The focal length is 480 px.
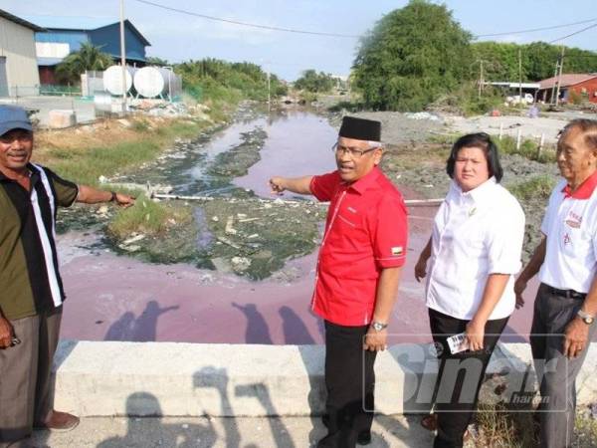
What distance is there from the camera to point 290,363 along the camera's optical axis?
8.70 feet

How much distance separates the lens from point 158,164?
49.7 ft

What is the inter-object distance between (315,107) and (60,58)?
27544 mm

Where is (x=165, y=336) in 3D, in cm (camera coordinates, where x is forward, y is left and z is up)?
(512, 143, -120)

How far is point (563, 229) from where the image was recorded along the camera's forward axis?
211 cm

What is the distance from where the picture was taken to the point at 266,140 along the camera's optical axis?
2341 cm

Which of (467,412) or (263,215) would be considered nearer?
(467,412)

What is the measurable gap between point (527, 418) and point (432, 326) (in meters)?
0.72

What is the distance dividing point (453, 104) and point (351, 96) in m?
28.6

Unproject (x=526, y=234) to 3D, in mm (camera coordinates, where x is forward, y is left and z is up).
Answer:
(7996, -3829, -175)

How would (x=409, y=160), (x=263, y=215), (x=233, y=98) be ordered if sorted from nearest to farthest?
(x=263, y=215) → (x=409, y=160) → (x=233, y=98)

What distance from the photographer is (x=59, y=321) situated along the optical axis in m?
2.39

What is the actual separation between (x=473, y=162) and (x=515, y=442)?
1.45 m

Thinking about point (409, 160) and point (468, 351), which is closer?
point (468, 351)

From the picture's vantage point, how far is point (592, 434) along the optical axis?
2408 millimetres

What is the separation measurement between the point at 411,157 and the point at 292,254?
1084 cm

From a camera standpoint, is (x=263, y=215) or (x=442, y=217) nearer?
(x=442, y=217)

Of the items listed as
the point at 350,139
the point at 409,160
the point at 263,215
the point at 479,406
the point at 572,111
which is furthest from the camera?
the point at 572,111

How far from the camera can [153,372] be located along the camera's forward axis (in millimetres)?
2500

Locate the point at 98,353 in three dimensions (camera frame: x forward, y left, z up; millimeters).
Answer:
(2664, 1120, -725)

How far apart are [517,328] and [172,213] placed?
5804mm

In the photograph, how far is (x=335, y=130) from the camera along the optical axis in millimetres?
30062

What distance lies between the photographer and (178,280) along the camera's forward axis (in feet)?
21.1
